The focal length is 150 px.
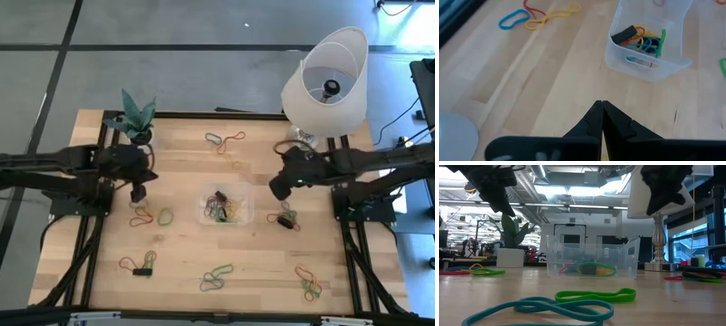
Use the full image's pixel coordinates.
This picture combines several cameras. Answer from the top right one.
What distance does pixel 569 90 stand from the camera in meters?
0.27

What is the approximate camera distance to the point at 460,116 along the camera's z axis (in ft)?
0.76

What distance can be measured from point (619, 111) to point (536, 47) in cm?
26.9

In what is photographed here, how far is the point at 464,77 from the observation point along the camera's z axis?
26.8 cm

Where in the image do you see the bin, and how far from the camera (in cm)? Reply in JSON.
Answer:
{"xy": [646, 42], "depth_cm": 30.6}

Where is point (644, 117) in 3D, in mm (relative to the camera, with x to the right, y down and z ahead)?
(110, 64, 265)

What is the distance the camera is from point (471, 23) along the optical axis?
0.32 meters

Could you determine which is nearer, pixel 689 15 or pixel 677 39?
pixel 677 39

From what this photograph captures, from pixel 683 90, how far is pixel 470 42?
1.487 feet

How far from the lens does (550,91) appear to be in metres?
0.27

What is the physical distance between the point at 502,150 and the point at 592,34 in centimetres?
33.0

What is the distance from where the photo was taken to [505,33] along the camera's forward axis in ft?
1.04

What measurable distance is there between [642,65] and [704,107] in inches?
6.23

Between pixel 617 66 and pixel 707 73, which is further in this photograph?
pixel 707 73

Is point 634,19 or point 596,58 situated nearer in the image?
point 596,58

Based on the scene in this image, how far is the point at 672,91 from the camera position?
0.956 feet

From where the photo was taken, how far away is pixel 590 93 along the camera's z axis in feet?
0.90

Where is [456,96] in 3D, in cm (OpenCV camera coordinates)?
(-22.5, 2.5, 25.3)
